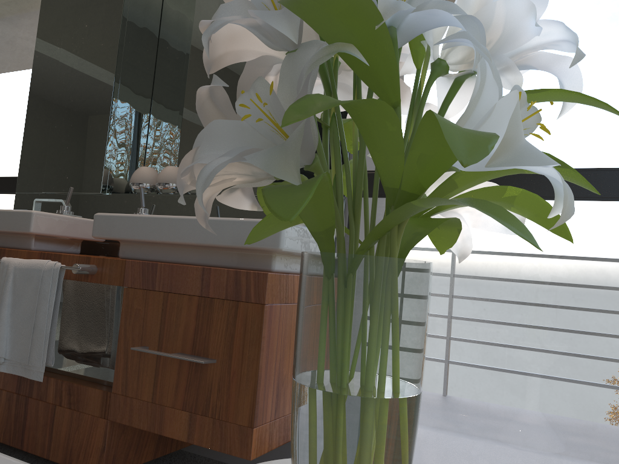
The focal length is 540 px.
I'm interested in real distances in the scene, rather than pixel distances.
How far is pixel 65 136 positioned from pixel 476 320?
5570 mm

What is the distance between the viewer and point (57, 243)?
2.15 metres

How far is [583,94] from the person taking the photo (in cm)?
54

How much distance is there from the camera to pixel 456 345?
12.2ft

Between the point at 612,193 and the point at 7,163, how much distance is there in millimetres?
4911

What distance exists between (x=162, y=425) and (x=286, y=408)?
0.35 m

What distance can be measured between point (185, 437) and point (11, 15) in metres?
8.12

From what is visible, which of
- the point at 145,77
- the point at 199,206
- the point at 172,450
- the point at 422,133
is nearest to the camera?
the point at 422,133

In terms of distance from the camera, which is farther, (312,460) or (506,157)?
(312,460)

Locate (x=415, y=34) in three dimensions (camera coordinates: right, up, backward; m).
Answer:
(0.10, 0.18, -0.51)

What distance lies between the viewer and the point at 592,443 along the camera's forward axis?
19.9 ft

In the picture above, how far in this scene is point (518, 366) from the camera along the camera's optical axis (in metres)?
3.61

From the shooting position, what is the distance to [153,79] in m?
2.63

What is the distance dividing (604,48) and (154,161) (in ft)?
10.5

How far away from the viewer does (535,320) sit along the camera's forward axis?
3666mm

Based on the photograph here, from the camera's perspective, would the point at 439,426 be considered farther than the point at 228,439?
Yes

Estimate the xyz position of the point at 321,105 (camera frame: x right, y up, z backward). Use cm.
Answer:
(1, 9, -39)

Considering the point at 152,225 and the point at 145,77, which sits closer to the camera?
the point at 152,225

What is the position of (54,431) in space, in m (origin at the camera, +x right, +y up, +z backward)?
(-0.81, -0.65, -1.70)

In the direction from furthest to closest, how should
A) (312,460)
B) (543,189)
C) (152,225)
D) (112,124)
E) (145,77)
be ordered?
(145,77) → (112,124) → (152,225) → (543,189) → (312,460)

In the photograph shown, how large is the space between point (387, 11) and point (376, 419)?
0.36 metres

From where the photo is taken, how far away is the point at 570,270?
3727 mm

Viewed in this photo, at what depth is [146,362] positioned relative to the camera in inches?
61.5
